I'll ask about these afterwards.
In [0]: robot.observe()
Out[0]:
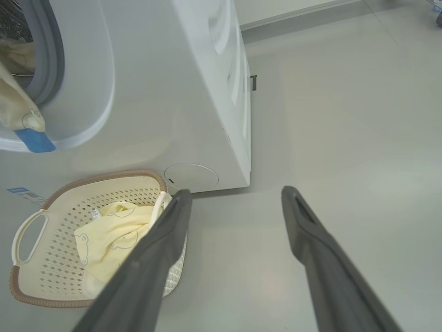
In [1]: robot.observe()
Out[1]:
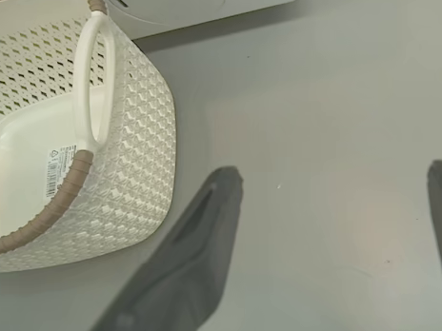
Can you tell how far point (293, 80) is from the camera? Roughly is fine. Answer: 473mm
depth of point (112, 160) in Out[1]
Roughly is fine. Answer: 376mm
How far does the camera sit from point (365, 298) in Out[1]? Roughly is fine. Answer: 378mm
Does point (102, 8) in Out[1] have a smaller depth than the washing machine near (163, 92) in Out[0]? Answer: nope
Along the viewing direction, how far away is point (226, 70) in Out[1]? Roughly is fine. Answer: 513mm
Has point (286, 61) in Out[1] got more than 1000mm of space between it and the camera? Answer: nope
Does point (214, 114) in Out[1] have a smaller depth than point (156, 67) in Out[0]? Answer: nope
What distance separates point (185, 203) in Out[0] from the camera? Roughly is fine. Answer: 101mm
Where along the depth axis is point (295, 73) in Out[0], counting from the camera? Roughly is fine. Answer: 741mm
